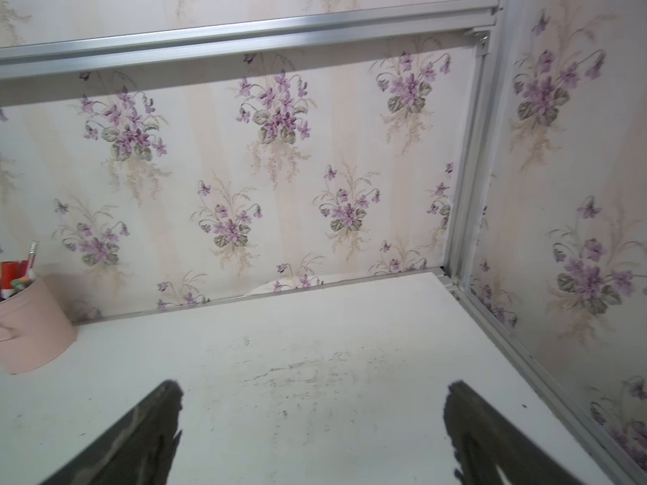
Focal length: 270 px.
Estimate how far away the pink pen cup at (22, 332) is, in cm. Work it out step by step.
True size ≈ 11.0 cm
Opposite edges: (5, 300), (40, 366)
Size in the image = √((40 − 5)² + (366 − 300)²) = 75 px
Depth = focal length × true size / size in the image = 270 × 11.0 / 75 = 39.6 cm
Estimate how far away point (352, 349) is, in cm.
40.0
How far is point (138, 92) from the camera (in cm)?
41.1
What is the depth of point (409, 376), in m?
0.355
